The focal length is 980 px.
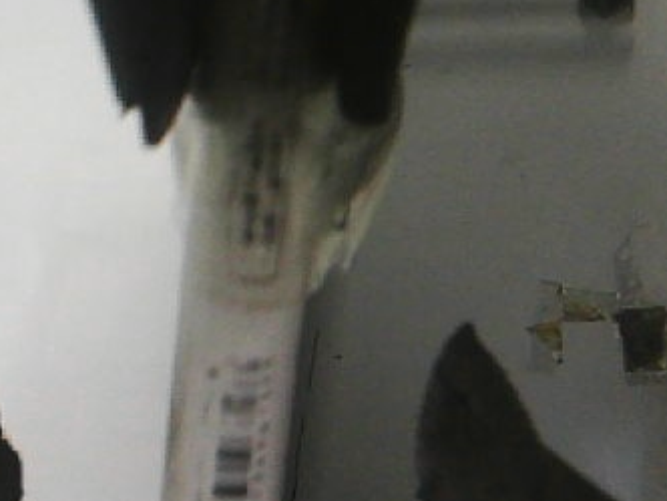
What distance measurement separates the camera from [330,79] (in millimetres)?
99

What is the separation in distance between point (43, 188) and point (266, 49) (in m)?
0.263

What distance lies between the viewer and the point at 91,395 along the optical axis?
1.105ft

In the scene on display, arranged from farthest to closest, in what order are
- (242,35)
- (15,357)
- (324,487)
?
1. (324,487)
2. (15,357)
3. (242,35)

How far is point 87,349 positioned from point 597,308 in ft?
2.585

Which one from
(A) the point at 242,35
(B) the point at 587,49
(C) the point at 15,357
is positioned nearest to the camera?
(A) the point at 242,35

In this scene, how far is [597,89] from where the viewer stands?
1116 millimetres

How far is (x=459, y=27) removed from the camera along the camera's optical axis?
1185 millimetres

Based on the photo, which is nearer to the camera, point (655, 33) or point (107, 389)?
point (107, 389)

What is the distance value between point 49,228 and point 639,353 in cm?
79.7

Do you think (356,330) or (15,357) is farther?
(356,330)

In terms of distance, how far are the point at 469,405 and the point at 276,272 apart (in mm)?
26

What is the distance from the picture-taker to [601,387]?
101.9 centimetres

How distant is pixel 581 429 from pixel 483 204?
0.258 metres

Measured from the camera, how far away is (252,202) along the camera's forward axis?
103 millimetres

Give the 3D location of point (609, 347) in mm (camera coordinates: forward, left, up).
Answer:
(1028, -272, -95)

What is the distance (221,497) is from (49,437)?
24.2cm

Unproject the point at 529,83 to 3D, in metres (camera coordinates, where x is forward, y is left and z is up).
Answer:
(1.140, -0.218, 0.188)

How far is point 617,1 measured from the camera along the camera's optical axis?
1.145 m

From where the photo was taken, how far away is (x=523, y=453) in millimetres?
102

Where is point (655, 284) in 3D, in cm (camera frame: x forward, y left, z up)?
(103.7, -31.9, -3.4)

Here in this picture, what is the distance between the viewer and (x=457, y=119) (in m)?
1.147
